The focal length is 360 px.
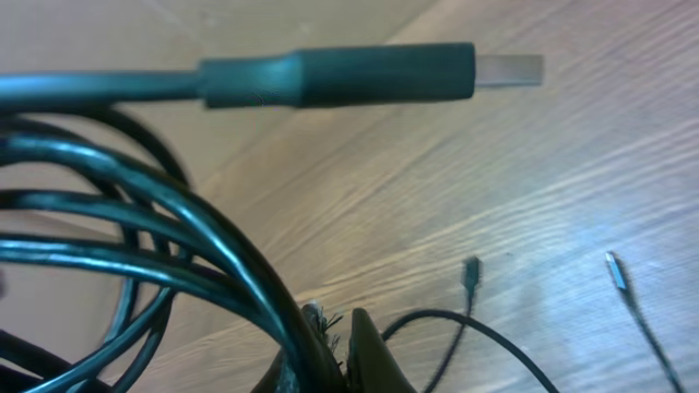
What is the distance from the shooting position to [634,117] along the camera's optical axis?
13.29 inches

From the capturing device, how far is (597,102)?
0.36m

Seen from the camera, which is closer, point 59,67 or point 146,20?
point 146,20

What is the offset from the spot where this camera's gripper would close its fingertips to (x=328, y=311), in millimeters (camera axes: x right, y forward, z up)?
(-24, 386, -124)

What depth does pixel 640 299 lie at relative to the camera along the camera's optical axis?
11.29 inches

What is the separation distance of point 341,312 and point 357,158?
0.759 ft

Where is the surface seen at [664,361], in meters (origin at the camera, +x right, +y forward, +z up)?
(0.241, 0.266, -0.126)

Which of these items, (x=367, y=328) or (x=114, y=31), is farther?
(x=114, y=31)

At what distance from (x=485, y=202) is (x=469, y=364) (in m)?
0.17

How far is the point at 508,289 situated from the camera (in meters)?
0.35

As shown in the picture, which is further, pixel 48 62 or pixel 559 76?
pixel 48 62

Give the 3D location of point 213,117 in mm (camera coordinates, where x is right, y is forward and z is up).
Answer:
(-267, 711, 156)

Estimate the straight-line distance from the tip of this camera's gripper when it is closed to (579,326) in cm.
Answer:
30.3

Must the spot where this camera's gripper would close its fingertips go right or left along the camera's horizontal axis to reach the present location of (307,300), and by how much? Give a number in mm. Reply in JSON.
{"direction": "left", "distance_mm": 56}

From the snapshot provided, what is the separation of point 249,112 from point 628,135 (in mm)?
612

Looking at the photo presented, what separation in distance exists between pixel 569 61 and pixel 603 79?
0.04 metres

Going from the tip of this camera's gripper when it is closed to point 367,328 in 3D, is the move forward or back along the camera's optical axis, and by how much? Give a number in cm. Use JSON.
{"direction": "back", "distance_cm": 1.7}

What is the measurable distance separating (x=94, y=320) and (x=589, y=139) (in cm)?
115.0

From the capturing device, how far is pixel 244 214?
0.70m

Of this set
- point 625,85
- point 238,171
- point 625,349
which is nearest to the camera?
point 625,349

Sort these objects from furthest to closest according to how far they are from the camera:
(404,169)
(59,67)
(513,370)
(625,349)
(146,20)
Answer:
(59,67) > (146,20) > (404,169) > (513,370) > (625,349)

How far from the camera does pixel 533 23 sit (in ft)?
1.46

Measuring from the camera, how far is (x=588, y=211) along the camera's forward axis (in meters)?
0.33

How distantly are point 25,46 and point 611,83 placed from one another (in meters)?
0.80

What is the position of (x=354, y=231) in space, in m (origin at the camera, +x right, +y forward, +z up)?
(0.011, 0.503, -0.053)

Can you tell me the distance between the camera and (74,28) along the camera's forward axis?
0.54m

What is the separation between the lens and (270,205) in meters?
0.65
